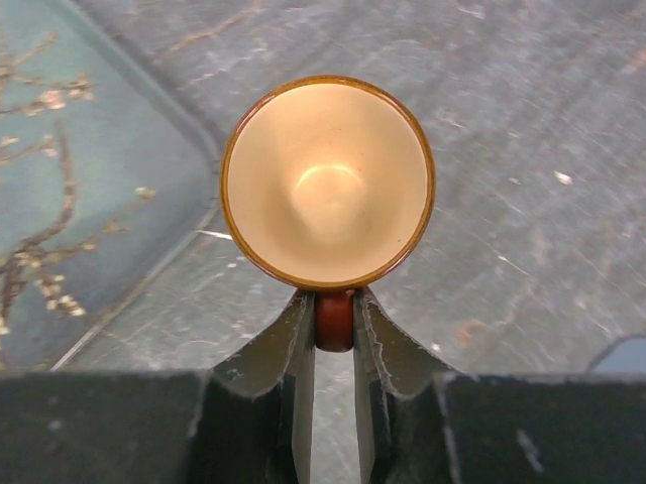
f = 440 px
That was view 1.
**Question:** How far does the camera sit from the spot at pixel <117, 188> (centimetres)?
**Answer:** approximately 27.7 cm

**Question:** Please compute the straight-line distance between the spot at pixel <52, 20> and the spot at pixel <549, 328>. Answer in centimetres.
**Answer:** approximately 38.2 cm

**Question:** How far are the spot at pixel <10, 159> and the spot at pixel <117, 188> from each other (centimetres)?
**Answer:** approximately 6.9 cm

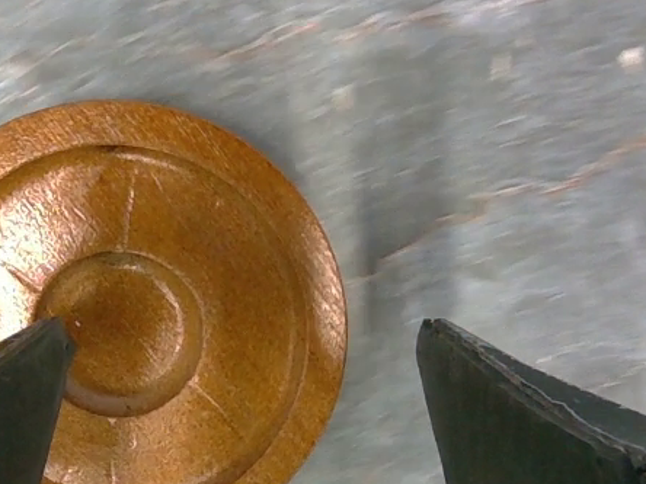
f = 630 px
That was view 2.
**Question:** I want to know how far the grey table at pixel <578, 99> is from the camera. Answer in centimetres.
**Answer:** approximately 16.6 cm

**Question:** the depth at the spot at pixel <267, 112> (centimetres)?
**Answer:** approximately 15.4 cm

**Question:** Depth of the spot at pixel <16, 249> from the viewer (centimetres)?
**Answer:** approximately 14.0 cm

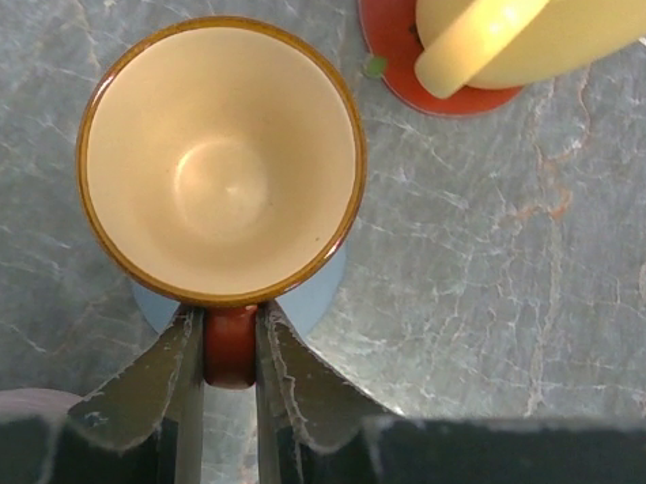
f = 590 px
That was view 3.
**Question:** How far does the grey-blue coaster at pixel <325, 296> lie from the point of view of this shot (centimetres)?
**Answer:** approximately 22.9 cm

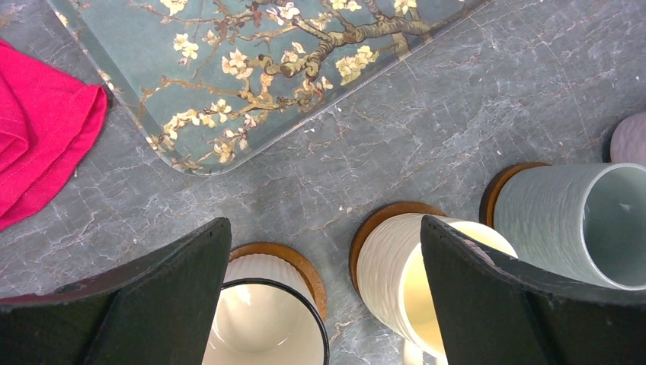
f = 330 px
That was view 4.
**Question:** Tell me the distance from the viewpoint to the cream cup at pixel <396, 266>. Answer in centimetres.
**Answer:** approximately 21.4 cm

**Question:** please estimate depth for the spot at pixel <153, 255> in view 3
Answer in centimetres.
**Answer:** approximately 12.4 cm

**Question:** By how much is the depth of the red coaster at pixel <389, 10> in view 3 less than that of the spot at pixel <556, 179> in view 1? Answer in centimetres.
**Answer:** 3.8 cm

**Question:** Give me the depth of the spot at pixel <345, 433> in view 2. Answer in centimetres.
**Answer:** approximately 16.4 cm

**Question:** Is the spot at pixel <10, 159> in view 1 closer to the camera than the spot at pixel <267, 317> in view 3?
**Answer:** no

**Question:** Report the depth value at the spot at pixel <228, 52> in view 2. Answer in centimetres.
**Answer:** approximately 15.1 cm

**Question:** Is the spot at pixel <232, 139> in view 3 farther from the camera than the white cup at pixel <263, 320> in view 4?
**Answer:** no

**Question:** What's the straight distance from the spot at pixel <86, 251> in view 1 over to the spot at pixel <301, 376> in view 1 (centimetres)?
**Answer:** approximately 23.9 cm

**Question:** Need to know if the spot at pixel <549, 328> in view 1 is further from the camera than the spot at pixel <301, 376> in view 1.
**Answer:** yes

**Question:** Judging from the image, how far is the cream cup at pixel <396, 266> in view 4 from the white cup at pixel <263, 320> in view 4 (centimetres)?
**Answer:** approximately 12.6 cm

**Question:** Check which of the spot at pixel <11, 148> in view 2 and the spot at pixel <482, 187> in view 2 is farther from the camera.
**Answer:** the spot at pixel <482, 187> in view 2

